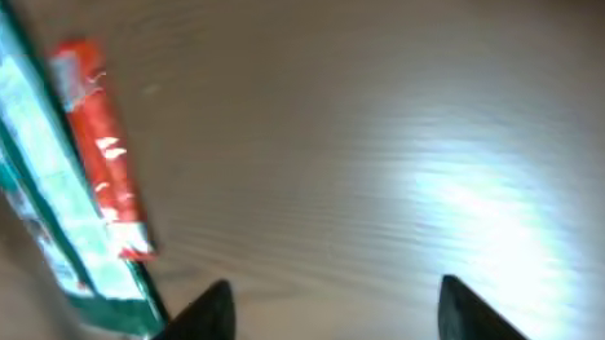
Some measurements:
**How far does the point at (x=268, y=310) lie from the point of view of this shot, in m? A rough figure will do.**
0.28 m

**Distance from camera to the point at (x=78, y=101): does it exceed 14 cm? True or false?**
true

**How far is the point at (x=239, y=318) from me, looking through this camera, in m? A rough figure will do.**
0.30 m

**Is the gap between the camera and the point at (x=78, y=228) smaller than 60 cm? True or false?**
true

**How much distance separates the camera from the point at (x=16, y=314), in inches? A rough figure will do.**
22 in

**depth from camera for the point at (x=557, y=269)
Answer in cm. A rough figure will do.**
17 cm

